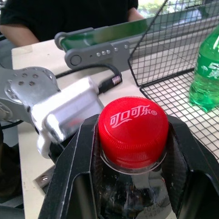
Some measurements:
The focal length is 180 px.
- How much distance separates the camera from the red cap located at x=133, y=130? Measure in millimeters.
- 71 mm
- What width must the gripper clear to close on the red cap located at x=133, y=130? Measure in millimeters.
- 28 mm
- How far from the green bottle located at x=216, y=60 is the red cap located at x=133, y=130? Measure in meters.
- 0.232 m
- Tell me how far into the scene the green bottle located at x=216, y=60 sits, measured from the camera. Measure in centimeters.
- 24.5 cm
